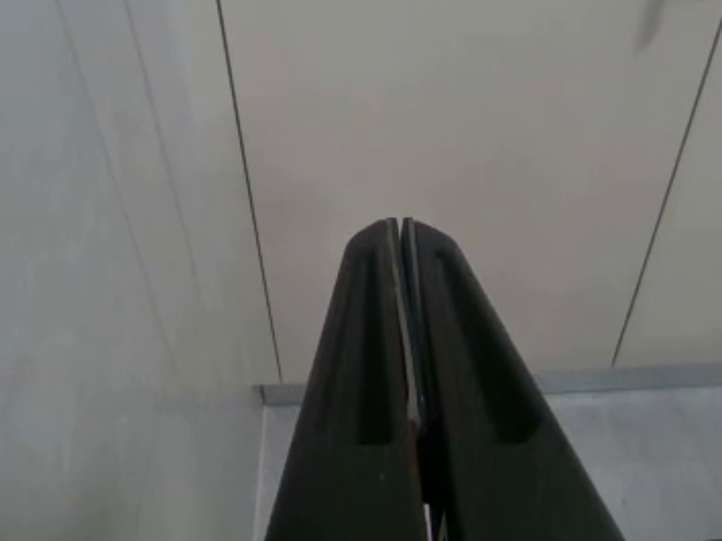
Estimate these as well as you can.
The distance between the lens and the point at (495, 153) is 0.623 m.
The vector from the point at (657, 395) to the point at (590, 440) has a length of 0.115 m.
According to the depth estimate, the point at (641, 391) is 0.898 m from the camera.
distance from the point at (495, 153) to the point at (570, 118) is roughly 0.073 m
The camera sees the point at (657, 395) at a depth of 0.899 m.
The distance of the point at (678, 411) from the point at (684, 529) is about 0.163 m.
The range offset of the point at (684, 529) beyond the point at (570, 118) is 0.180 m.
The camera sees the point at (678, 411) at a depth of 0.889 m.
